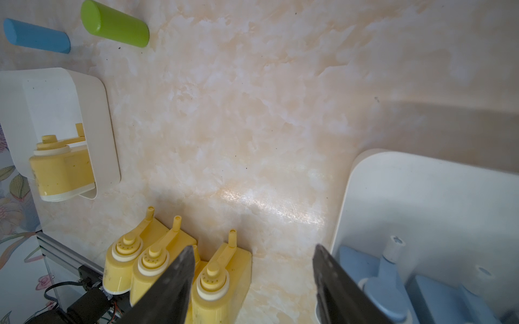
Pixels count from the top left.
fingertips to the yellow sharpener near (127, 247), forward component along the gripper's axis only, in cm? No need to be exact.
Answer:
About 10 centimeters
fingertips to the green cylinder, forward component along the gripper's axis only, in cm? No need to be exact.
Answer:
About 16 centimeters
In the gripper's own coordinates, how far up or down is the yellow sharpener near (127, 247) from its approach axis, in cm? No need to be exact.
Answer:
Down 12 centimeters
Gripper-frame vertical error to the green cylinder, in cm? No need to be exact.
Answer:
Up 12 centimeters
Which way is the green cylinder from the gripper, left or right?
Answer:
Left
